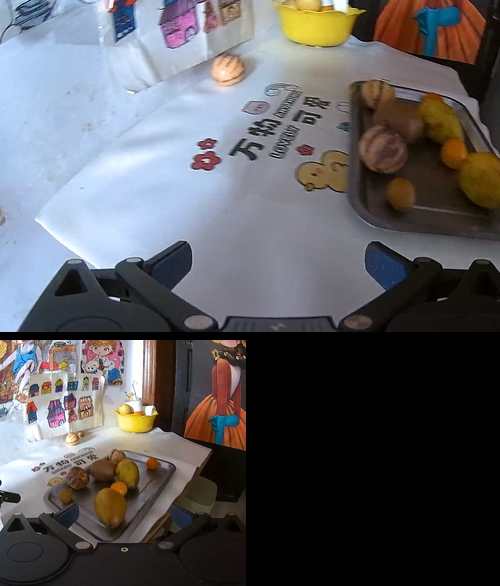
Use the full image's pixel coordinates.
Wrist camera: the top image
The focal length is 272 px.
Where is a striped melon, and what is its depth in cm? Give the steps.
Pixel: (383, 155)
Endpoints: (363, 133), (401, 168)
Size in pixels = √((401 − 363)² + (168 − 133)²) = 52 px
True size ≈ 4.8 cm
Depth = focal length × true size / size in pixels = 272 × 4.8 / 52 = 25.1 cm
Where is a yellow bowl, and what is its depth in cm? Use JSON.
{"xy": [318, 23], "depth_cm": 49.7}
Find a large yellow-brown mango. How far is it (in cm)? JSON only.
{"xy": [488, 185], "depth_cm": 19.7}
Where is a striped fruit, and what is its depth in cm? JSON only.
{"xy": [228, 69], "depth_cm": 37.2}
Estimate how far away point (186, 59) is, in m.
0.357
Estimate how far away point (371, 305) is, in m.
0.065
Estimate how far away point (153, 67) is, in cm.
29.9
